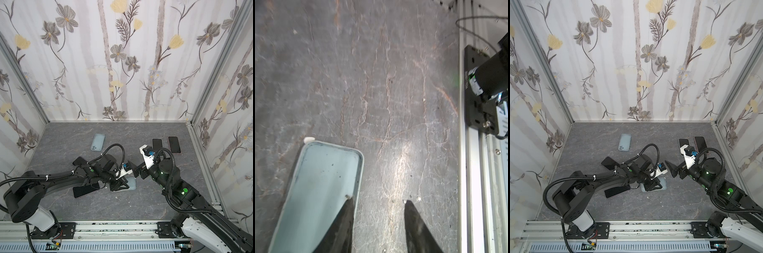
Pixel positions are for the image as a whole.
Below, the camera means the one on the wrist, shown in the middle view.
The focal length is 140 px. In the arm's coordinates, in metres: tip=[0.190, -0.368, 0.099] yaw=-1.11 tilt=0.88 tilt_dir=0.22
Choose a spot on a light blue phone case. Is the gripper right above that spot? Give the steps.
Light blue phone case: pixel (321, 192)
Going straight down, the gripper lands at: (358, 197)
Gap right in the image ≈ -0.044 m
Gap up in the image ≈ 0.006 m
Image right, in the arm's axes = (cos(yaw), sin(yaw)) = (cos(-1.11), sin(-1.11)) = (0.445, -0.896)
Image up, in the arm's axes = (-sin(yaw), cos(yaw)) = (0.896, 0.445)
Move = gap right × image right + gap up × image up = -0.044 × (0.445, -0.896) + 0.006 × (0.896, 0.445) = (-0.014, 0.042) m
Target = tip + move = (0.190, -0.368) + (-0.014, 0.042) = (0.176, -0.326) m
Length of the move = √((-0.014)² + 0.042²) = 0.044 m
Lined up (within 0.02 m)? 0.044 ≥ 0.02, so no
